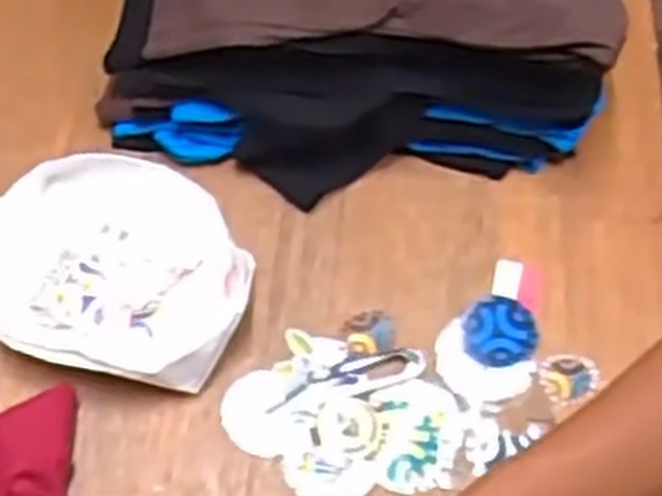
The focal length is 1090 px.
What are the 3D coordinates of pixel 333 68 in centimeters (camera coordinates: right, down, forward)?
(0.2, -13.0, 78.4)

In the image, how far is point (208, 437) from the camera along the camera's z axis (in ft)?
2.52

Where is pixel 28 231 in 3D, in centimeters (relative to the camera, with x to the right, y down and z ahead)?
(-22.3, -1.2, 79.8)

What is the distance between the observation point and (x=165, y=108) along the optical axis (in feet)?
2.71

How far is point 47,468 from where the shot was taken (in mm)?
726

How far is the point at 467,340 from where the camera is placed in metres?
0.79

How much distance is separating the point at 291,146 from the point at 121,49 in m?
0.15

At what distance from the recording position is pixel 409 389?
77.9cm

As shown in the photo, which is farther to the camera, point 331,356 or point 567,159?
point 567,159

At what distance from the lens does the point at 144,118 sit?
2.751 feet

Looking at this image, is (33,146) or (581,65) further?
(33,146)

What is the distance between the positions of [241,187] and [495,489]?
0.39 metres

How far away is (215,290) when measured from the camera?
791 mm

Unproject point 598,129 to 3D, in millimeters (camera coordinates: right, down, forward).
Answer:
(214, -95, 891)

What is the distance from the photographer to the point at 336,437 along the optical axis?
76.7 centimetres

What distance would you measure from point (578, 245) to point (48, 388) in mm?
405

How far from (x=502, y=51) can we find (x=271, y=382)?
11.14 inches

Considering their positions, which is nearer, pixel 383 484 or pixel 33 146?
pixel 383 484

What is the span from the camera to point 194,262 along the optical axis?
2.668 feet

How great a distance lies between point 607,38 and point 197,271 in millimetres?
334

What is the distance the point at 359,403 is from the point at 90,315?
0.20 metres
